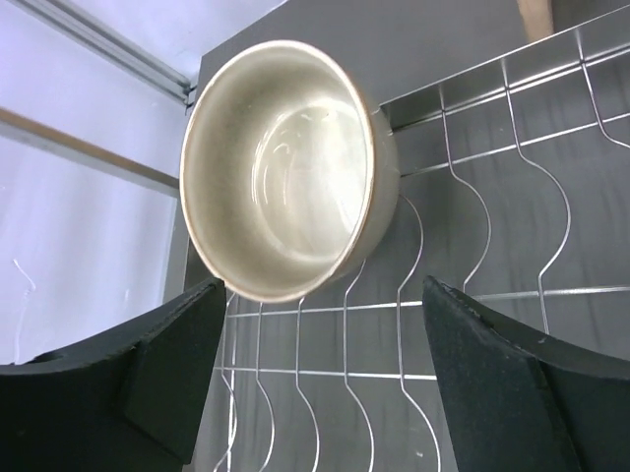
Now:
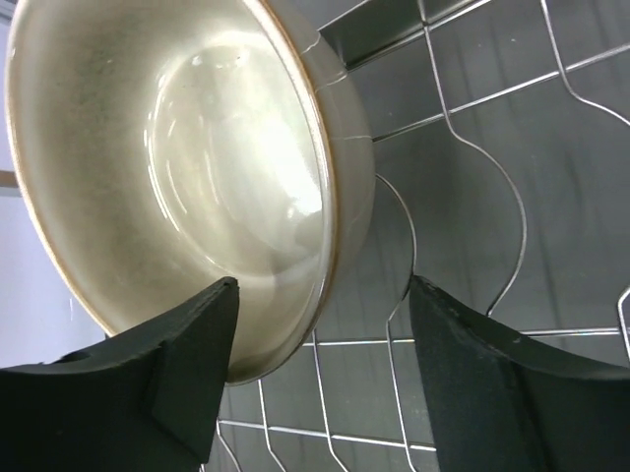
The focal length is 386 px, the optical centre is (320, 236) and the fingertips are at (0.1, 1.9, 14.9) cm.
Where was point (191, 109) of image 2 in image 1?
[288, 143]
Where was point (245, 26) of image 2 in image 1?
[335, 96]
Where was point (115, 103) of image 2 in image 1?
[244, 132]
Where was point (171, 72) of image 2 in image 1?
[282, 119]
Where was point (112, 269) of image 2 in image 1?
[217, 233]
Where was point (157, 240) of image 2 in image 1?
[247, 222]
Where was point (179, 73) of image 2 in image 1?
[286, 120]
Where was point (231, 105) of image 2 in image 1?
[314, 144]
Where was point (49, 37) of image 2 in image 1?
[227, 88]
